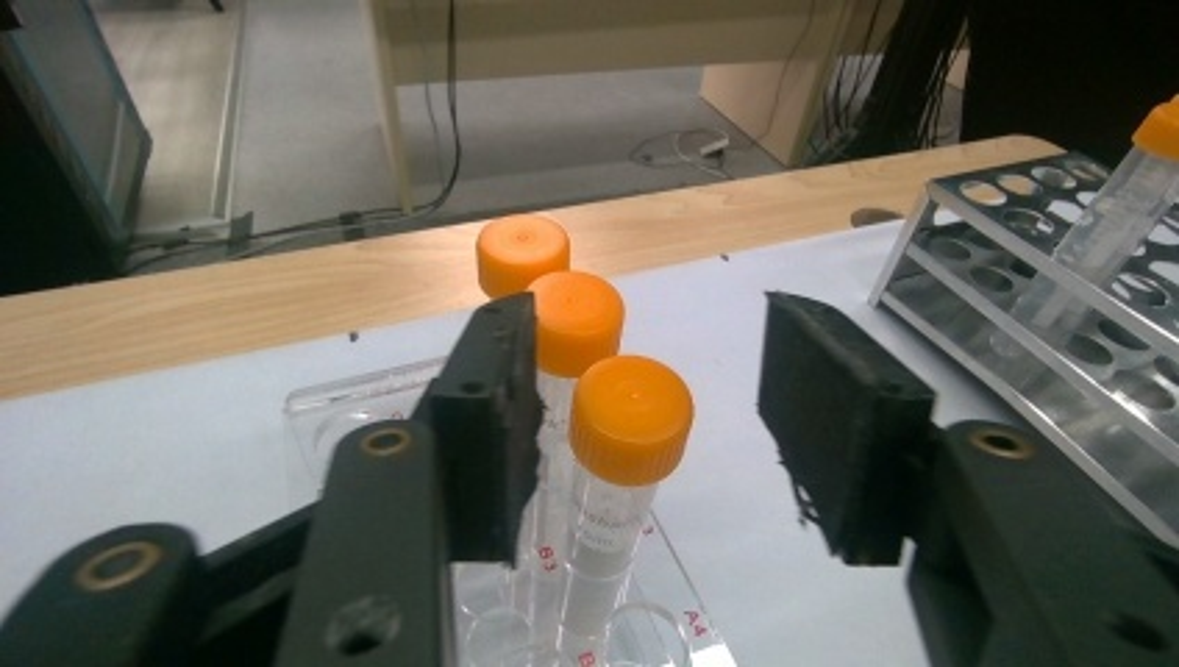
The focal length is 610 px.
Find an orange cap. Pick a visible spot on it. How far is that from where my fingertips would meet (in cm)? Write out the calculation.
Where the fingertips would meet: pixel (642, 344), depth ≈ 11.2 cm
Orange cap: pixel (521, 245), depth ≈ 13.1 cm
Ahead = object depth − fingertip depth = 13.1 − 11.2 = 1.9 cm
Right of the fingertips ≈ -2.4 cm
Down from the fingertips ≈ -2.1 cm
Total distance = √(ahead² + right² + down²) = √(1.9² + (-2.4)² + (-2.1)²) = 3.7 cm
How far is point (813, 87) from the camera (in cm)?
160.8
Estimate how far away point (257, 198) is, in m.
1.560
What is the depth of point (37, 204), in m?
1.018
